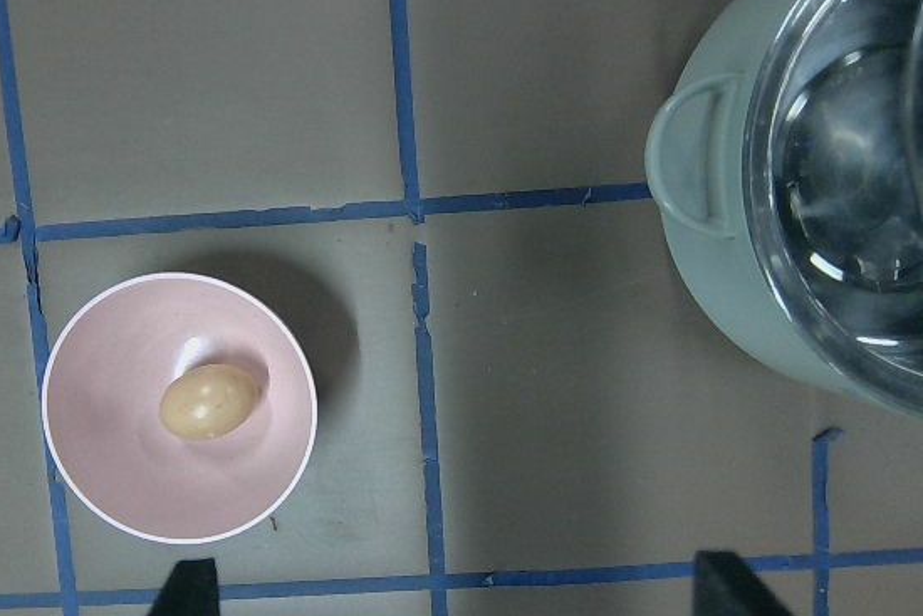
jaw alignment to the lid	21.9 cm to the right; 12.2 cm up
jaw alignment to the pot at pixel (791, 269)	15.9 cm to the right; 5.0 cm up
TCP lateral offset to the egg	11.9 cm to the left
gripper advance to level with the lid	26.5 cm
